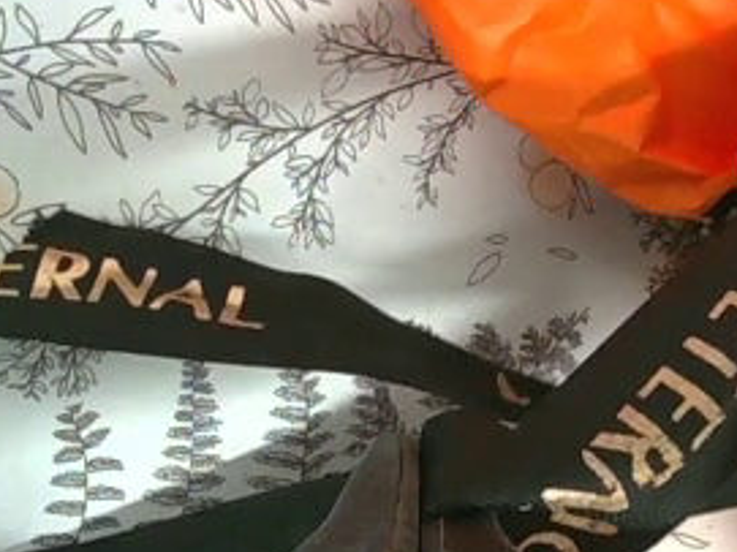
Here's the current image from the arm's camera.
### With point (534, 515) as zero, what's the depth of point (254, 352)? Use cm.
~5.9 cm

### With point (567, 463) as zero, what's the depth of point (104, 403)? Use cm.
~5.6 cm

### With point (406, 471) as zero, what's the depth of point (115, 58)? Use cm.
~5.1 cm

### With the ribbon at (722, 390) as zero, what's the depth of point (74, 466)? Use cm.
~4.3 cm

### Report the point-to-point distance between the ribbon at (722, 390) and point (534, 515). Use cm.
~3.2 cm

